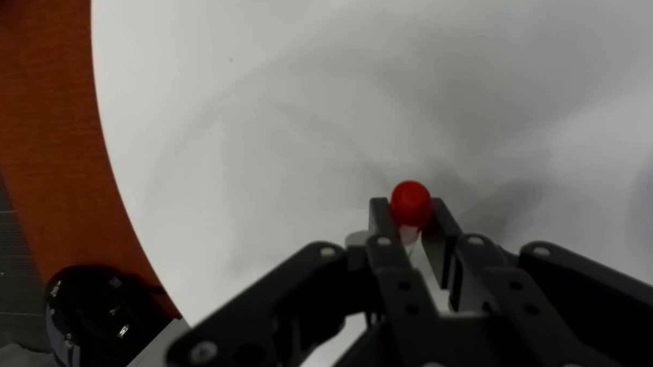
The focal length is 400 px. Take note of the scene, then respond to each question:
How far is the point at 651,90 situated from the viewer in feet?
0.623

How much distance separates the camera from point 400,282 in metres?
0.098

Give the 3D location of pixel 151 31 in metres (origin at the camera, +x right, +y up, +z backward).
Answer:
(-0.108, 0.095, -0.247)

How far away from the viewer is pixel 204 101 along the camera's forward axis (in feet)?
0.831

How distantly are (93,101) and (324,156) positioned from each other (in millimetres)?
1162

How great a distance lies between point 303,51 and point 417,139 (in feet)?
0.273

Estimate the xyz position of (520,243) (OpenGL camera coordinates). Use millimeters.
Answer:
(114, -35, -231)

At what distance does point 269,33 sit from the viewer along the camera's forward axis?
0.751 feet

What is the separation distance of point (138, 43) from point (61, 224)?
136.7 cm

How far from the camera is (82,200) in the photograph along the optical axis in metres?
1.296

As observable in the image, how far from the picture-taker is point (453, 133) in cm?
22.0

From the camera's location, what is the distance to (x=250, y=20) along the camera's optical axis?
22.9 cm

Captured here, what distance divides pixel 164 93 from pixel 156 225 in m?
0.099

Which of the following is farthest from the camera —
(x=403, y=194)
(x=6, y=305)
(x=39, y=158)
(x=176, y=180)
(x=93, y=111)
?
(x=6, y=305)

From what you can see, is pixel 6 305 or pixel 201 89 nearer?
pixel 201 89

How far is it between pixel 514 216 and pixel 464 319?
0.152m

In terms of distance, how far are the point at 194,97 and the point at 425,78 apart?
0.144 metres

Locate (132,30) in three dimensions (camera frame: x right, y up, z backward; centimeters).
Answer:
(-12.2, 9.6, -25.1)

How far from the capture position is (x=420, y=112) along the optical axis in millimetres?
221

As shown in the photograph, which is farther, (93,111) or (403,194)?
(93,111)

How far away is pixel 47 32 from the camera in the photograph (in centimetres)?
113.4

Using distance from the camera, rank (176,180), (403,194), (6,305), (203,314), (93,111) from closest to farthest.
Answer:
1. (403,194)
2. (176,180)
3. (203,314)
4. (93,111)
5. (6,305)

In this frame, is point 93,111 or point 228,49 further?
point 93,111
